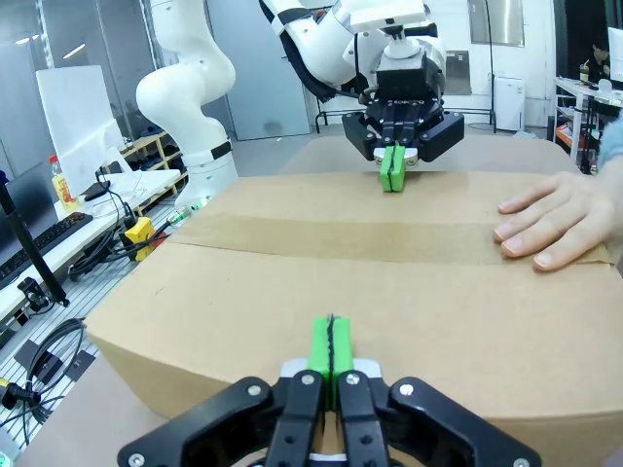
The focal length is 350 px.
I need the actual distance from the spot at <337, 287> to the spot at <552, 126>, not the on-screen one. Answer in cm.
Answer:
323
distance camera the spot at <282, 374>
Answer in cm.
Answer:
11
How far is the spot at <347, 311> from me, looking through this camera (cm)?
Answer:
19
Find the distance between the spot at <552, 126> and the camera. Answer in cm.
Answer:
243
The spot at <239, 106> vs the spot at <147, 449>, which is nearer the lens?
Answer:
spot at <147, 449>
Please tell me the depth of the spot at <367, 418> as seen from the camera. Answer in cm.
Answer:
9
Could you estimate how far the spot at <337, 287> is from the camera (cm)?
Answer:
20
